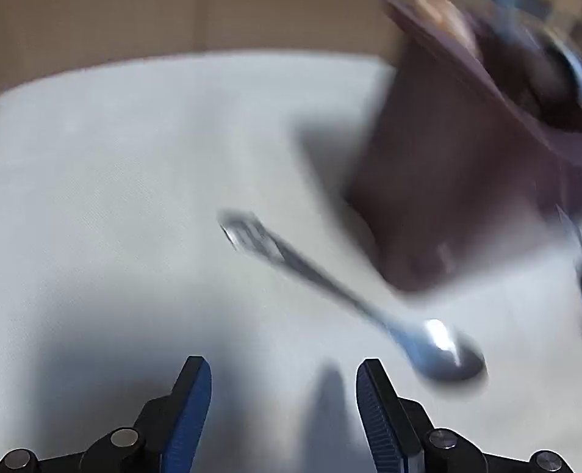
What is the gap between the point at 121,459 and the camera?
0.202 feet

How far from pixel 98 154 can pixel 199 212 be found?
0.219ft

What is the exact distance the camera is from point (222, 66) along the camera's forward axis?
230mm

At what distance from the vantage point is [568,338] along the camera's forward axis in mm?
158

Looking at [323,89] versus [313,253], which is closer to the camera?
[313,253]

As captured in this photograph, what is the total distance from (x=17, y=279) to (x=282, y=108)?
0.541 ft

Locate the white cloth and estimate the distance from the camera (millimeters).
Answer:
[110, 196], 156 millimeters

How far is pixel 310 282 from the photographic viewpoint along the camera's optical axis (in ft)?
0.490

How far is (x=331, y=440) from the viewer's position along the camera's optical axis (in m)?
0.116

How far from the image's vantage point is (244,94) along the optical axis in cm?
21.4

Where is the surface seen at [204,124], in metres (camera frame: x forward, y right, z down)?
(0.192, -0.046, -0.061)

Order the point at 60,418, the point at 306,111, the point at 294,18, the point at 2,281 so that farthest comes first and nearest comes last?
the point at 294,18 → the point at 306,111 → the point at 2,281 → the point at 60,418

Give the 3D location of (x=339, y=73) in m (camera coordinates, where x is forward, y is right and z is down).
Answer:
(0.249, 0.035, -0.116)

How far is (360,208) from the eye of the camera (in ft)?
0.588

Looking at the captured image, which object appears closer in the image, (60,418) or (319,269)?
(60,418)

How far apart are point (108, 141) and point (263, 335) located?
0.128 m

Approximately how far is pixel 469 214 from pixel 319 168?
0.088 m

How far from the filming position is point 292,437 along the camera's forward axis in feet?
0.374
